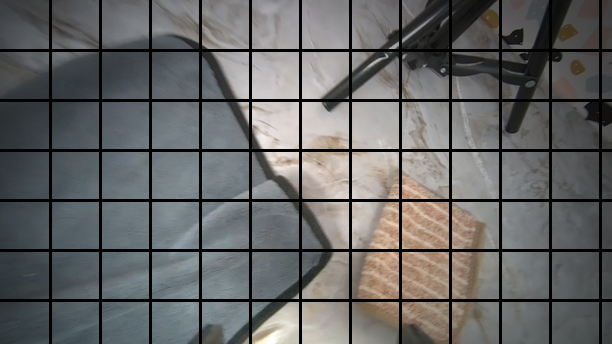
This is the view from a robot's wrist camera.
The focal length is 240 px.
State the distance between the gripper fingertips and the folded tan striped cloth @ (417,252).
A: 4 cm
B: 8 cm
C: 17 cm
C
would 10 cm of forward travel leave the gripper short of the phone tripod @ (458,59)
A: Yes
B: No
A
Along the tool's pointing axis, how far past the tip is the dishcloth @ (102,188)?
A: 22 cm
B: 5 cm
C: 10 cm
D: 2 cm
C
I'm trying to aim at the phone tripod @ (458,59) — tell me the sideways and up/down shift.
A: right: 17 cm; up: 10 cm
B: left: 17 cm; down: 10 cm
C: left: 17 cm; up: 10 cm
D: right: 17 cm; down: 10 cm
A
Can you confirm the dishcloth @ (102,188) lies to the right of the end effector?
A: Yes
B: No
B
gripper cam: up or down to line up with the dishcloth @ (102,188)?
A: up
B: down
A
